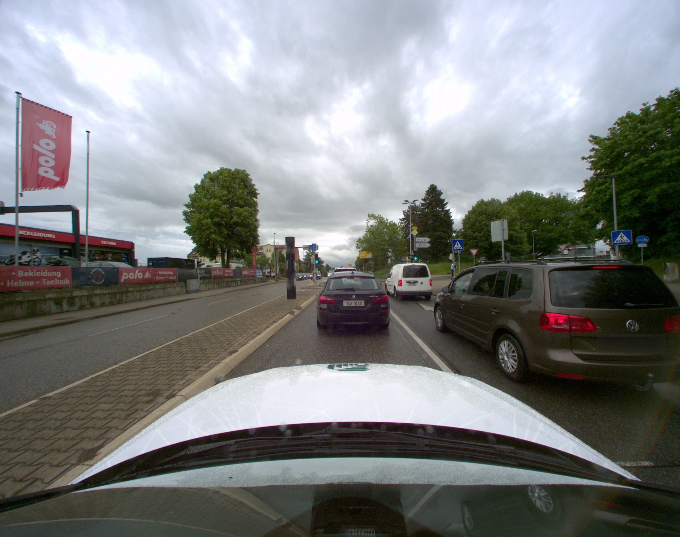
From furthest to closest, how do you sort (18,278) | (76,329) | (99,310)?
(99,310) → (18,278) → (76,329)

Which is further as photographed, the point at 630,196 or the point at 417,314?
the point at 630,196

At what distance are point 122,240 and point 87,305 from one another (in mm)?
27658

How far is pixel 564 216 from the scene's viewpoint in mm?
61452

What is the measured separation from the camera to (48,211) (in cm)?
2757

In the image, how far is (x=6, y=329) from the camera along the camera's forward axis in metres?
8.03

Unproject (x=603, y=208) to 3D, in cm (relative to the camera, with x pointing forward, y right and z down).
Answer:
(2168, 2204, -492)

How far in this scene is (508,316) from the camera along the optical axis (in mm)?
3506

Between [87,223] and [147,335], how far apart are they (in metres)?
11.6

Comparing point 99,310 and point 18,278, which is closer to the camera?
point 18,278

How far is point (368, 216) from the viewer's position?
5551 centimetres

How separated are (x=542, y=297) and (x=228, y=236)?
135ft

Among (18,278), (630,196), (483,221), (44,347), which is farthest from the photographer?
(483,221)

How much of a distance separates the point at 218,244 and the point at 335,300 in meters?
34.9

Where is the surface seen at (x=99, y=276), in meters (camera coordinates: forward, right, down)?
(13.03, -12.58, 0.49)

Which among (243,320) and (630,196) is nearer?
(243,320)

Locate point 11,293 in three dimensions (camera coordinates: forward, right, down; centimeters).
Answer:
(992, -1299, 102)

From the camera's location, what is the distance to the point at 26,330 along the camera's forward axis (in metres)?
8.12

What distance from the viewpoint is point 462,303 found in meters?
4.78

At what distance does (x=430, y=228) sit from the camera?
188 ft

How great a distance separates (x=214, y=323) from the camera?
7.59 m

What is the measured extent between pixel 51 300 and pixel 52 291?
398mm

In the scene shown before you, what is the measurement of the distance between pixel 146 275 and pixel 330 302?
16.3 metres
